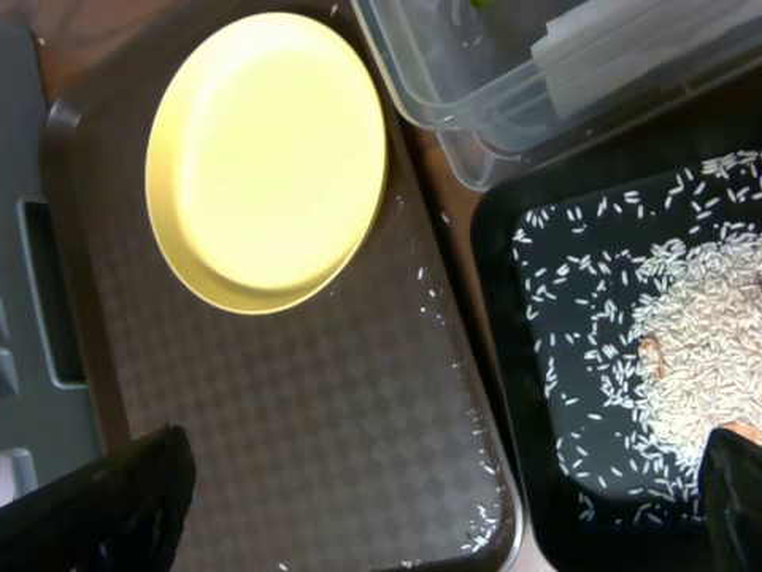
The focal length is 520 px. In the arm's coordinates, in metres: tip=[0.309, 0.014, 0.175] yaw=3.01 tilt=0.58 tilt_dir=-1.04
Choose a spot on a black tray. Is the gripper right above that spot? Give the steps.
Black tray: pixel (583, 545)
Going straight down, the gripper lands at: (575, 360)
Offset right in the picture ≈ 0.004 m
Offset up in the picture ≈ -0.090 m
Picture right, in the arm's axes = (cos(yaw), sin(yaw)) = (cos(3.01), sin(3.01)) = (-0.991, 0.131)
Picture up, in the arm's axes = (-sin(yaw), cos(yaw)) = (-0.131, -0.991)
Move = offset right × picture right + offset up × picture up = 0.004 × (-0.991, 0.131) + (-0.090) × (-0.131, -0.991) = (0.008, 0.090) m
Target = tip + move = (0.309, 0.014) + (0.008, 0.090) = (0.317, 0.104) m
Length of the move = √(0.008² + 0.090²) = 0.090 m
Lined up (within 0.02 m)? 0.090 ≥ 0.02, so no
